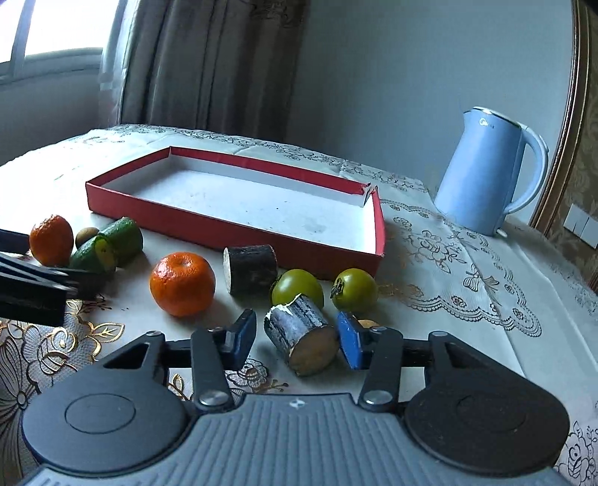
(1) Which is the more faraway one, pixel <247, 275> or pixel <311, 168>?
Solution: pixel <311, 168>
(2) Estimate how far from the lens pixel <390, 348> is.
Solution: approximately 8.0 centimeters
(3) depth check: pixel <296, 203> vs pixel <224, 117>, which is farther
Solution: pixel <224, 117>
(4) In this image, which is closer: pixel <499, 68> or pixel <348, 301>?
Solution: pixel <348, 301>
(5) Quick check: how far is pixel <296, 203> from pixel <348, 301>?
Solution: approximately 19.4 centimeters
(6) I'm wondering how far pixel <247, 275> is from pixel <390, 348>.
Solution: approximately 12.6 centimeters
